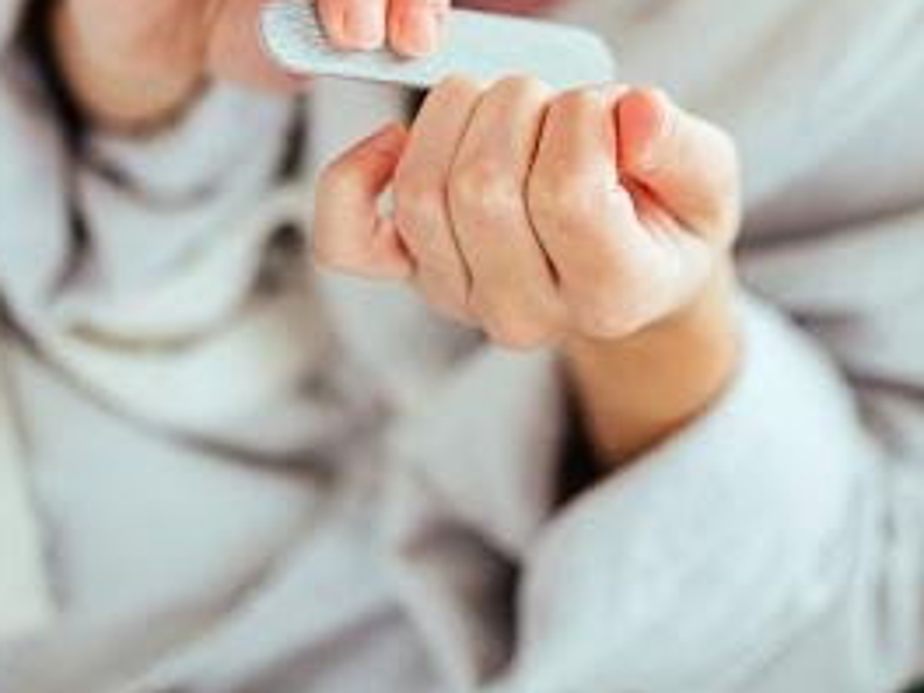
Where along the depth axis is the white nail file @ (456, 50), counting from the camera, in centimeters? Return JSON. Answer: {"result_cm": 56.0}
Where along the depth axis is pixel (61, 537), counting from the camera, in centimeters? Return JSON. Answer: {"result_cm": 71.7}
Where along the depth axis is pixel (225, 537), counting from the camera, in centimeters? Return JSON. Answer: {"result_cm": 73.5}
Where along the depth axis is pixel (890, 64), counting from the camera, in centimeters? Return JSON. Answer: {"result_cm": 67.9}
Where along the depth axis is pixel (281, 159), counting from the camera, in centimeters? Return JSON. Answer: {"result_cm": 77.0}
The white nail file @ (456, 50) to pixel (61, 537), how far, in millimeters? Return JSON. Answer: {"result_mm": 238}
